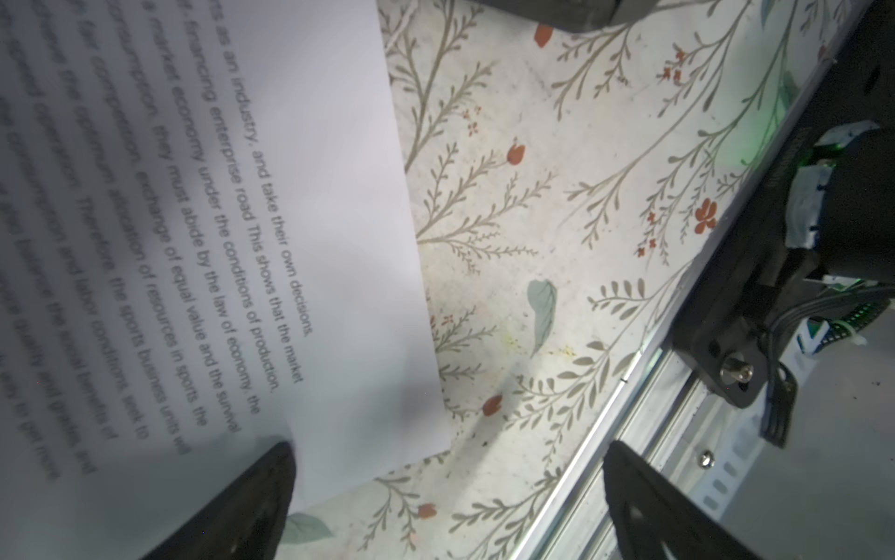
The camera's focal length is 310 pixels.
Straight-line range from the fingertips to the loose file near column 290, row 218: 79 millimeters.
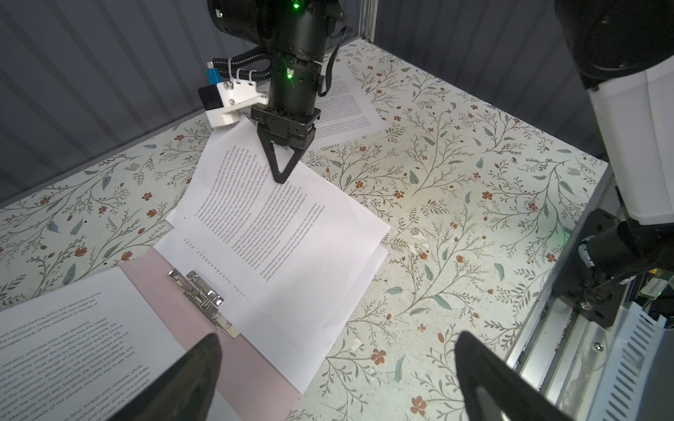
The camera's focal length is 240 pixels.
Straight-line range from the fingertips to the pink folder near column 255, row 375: 258 millimeters.
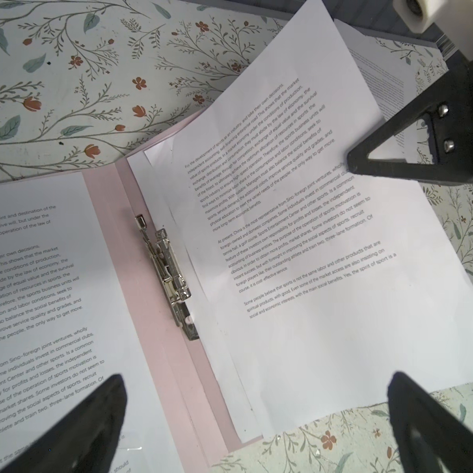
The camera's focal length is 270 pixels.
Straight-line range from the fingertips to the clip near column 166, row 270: 204 millimeters.
